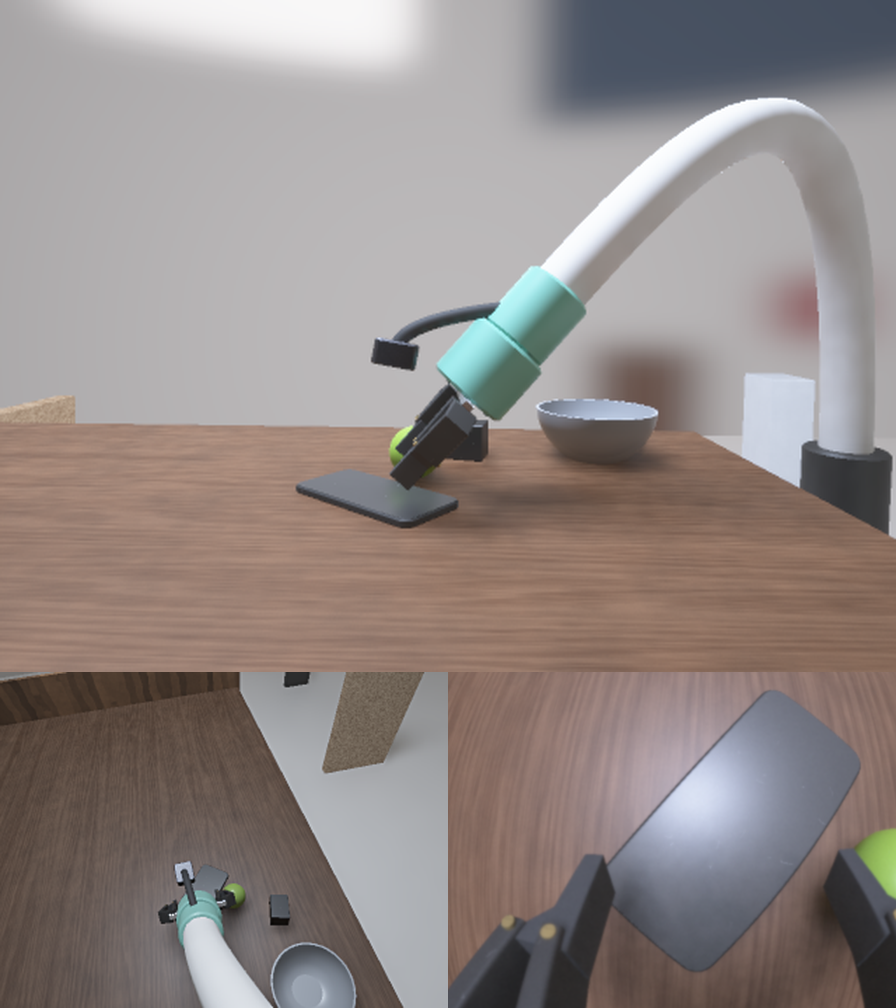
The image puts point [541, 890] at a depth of one hundred thirty-six millimetres.
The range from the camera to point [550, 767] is one hundred forty-one millimetres.
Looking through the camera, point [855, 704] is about one hundred nineteen millimetres away.
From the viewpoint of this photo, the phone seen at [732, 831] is one hundred seventeen millimetres away.
